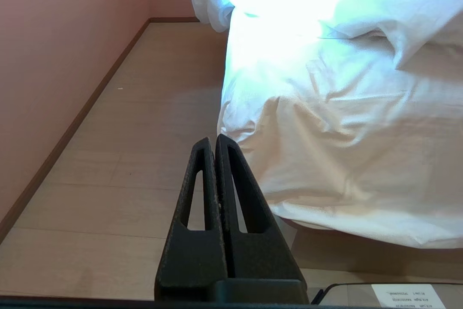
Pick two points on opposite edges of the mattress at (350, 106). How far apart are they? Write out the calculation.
Physical size ≈ 33.0 cm
Endpoints: (329, 228), (363, 37)
Apparent size = √((363 − 329)² + (228 − 37)²) = 194 px
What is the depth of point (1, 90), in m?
0.843
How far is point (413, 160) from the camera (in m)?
0.441
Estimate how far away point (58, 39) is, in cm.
112.6
